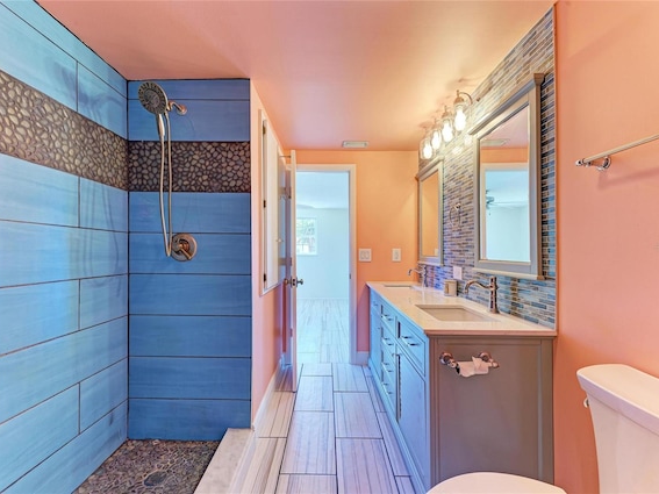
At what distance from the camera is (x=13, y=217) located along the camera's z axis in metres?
1.03

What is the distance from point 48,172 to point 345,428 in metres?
2.11

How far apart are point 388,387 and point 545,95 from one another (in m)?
1.87

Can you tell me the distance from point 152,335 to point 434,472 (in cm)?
158

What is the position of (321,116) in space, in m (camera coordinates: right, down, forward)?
(-0.06, -0.99, 2.24)

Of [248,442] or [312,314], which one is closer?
[248,442]

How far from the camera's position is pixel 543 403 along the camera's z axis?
1.27 meters

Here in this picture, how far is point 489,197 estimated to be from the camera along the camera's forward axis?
69.4 inches

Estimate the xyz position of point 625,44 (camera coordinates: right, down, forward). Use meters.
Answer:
(0.96, -0.66, 0.98)

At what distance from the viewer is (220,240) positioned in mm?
1676

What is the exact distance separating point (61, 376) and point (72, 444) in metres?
0.33

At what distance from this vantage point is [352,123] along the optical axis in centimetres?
235

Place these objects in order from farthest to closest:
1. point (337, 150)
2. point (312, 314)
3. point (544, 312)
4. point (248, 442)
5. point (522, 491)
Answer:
1. point (312, 314)
2. point (337, 150)
3. point (248, 442)
4. point (544, 312)
5. point (522, 491)

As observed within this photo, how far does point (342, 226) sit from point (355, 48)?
554cm

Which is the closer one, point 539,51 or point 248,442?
point 539,51

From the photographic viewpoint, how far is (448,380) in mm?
1291

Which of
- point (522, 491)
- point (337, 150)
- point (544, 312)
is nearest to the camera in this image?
point (522, 491)

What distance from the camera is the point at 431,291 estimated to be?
2.49 m

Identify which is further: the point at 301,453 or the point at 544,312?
the point at 301,453

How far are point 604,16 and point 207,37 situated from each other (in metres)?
1.57

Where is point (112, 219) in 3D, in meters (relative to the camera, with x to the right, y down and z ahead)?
(-1.15, -0.15, 1.54)

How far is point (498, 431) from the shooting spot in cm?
128

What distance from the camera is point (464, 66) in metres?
1.63
